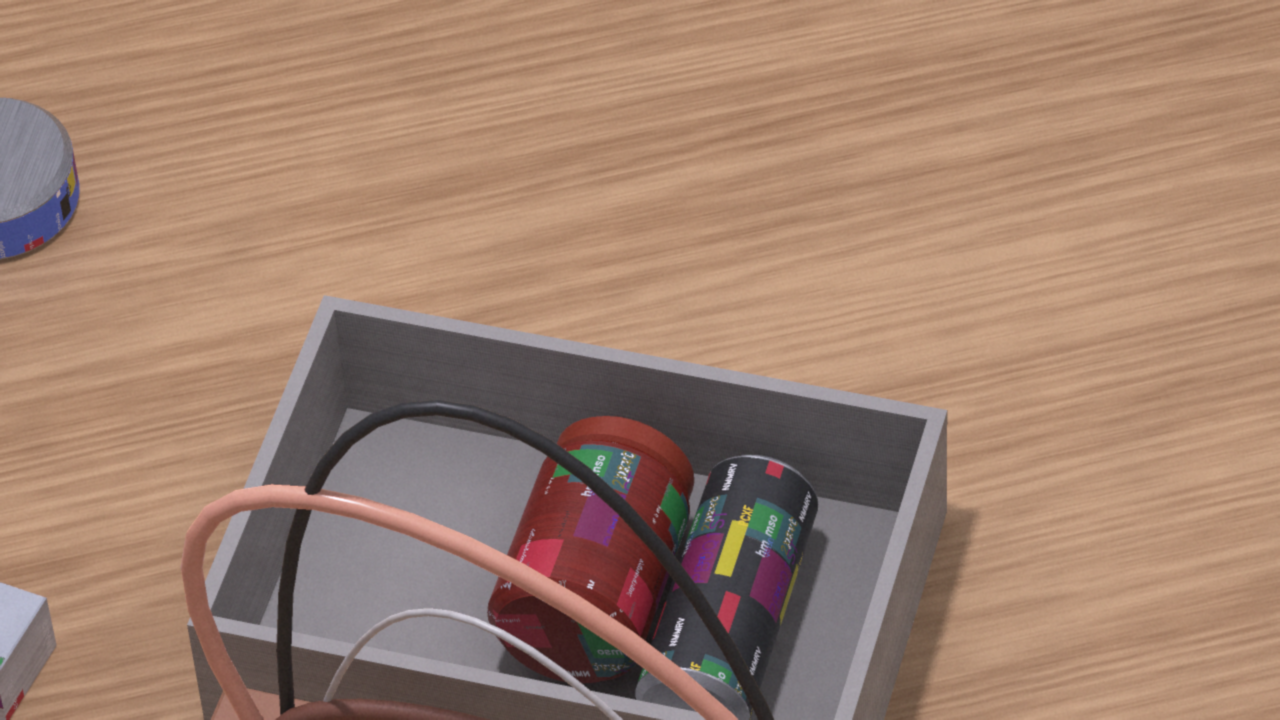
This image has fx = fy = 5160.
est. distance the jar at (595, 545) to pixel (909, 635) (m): 0.16
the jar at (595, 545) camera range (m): 2.32
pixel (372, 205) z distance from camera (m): 2.56
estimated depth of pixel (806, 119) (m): 2.58
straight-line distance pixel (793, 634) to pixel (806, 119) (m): 0.33
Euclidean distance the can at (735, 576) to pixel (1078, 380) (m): 0.23
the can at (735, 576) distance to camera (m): 2.33
